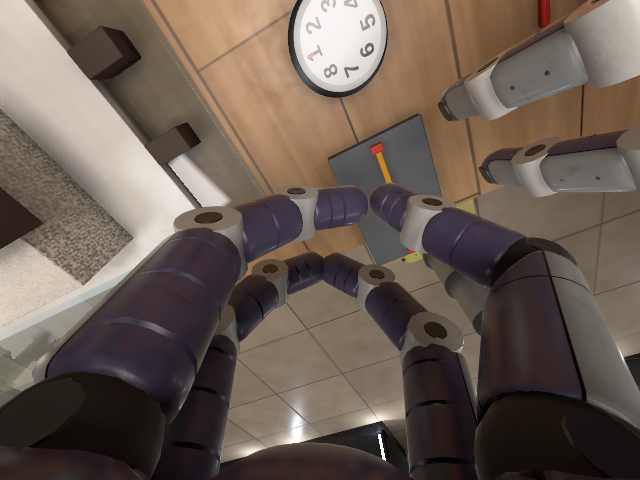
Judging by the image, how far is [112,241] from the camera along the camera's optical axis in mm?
392

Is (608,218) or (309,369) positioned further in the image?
(309,369)

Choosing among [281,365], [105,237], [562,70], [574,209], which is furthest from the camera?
[281,365]

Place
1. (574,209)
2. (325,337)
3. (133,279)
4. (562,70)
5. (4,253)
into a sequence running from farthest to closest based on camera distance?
1. (325,337)
2. (574,209)
3. (4,253)
4. (562,70)
5. (133,279)

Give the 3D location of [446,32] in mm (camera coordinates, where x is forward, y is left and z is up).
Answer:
(323, -153, 251)

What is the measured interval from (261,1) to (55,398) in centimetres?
39.2

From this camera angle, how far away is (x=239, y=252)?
118 millimetres

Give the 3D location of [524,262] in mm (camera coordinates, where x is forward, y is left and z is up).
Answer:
(95, -73, -8)

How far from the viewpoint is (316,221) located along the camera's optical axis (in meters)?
0.15

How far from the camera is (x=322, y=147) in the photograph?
38.9cm

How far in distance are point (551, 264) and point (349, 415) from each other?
2.99 meters

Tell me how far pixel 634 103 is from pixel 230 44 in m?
0.55

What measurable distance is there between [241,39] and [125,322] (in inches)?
14.49

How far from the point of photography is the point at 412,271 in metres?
1.63

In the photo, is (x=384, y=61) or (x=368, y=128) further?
(x=368, y=128)

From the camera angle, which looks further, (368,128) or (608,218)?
(608,218)

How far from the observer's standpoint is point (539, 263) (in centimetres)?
9.2

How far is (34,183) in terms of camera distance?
32.7 cm

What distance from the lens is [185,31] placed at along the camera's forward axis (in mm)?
313

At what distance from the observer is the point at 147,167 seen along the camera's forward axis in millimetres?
371

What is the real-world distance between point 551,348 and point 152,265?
109 millimetres

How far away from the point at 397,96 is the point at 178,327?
0.39m

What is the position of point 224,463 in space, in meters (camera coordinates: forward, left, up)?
(3.012, 1.079, -2.526)
